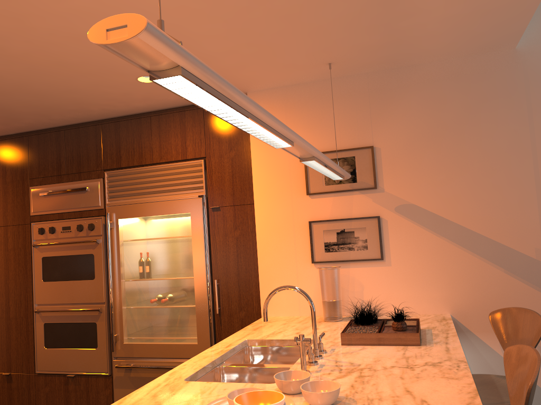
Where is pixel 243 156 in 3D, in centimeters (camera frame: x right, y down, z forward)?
(-20, -35, 357)

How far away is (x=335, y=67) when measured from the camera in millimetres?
3126

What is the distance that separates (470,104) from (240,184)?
1.69 metres

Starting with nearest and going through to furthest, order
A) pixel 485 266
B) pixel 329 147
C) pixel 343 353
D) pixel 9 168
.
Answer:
pixel 343 353 → pixel 485 266 → pixel 329 147 → pixel 9 168

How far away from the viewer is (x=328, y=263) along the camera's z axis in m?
3.29

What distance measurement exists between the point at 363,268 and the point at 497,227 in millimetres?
891

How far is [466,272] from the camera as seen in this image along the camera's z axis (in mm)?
3021

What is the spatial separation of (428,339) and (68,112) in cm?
312

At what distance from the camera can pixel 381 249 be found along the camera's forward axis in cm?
317

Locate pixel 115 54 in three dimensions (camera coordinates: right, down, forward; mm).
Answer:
(-283, -271, 858)

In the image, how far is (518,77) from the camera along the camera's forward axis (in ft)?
9.79

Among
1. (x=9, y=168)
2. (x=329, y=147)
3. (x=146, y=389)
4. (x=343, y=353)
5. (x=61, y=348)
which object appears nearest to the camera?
(x=146, y=389)

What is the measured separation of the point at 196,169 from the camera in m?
3.68

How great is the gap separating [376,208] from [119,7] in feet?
6.58

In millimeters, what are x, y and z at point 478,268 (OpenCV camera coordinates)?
(1335, 421, 3001)

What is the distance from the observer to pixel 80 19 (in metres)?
2.25

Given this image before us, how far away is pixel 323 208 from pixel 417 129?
831mm

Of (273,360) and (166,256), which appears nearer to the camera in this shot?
(273,360)

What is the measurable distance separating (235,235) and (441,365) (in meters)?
1.93

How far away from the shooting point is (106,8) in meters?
2.16

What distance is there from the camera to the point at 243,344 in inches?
104

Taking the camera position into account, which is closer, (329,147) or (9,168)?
(329,147)

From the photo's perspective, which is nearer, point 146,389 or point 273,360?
point 146,389
